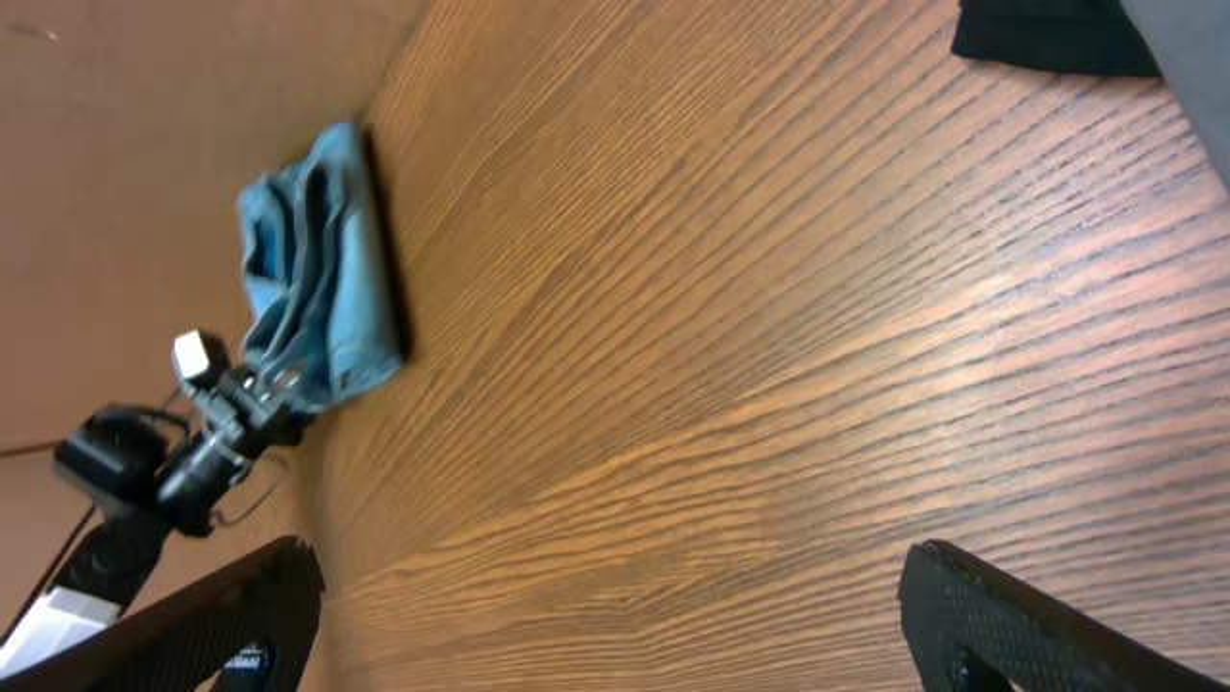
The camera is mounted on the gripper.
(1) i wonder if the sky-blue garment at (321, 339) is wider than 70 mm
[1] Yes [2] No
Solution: 1
